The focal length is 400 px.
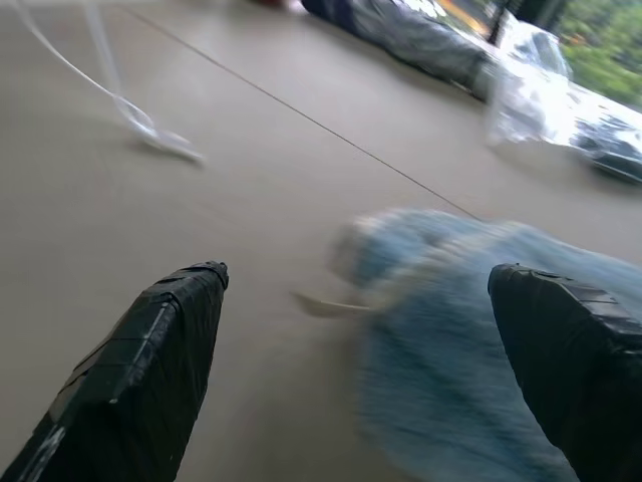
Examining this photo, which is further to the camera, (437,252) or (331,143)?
(331,143)

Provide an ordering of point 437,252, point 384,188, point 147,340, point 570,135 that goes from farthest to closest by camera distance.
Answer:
point 570,135, point 384,188, point 437,252, point 147,340

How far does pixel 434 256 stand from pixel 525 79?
34.1cm

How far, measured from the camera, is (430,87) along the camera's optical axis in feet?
1.329

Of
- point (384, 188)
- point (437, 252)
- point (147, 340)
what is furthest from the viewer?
point (384, 188)

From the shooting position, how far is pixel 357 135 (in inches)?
11.15

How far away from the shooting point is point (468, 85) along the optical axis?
0.403 metres

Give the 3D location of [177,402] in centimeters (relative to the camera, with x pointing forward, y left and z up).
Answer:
(6.8, 2.4, -2.8)

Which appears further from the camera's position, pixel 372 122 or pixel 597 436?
pixel 372 122

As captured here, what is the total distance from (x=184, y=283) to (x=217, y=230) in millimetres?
104

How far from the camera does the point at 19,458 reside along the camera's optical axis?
0.050m

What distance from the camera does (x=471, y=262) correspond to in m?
0.119

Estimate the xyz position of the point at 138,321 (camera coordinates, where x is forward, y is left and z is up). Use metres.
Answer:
(0.066, 0.029, -0.013)

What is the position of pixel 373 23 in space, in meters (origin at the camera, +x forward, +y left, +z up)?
(0.403, -0.060, 0.223)

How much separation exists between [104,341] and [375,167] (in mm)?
218

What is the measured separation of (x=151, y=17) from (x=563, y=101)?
1.249 feet

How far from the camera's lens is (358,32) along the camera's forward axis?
1.409 feet

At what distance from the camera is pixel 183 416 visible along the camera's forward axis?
2.80 inches

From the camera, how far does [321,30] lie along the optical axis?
442mm

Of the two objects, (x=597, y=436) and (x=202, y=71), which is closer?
(x=597, y=436)

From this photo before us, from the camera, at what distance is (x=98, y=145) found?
20.0 cm

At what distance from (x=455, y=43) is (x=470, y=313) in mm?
345

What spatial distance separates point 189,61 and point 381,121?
0.154 meters
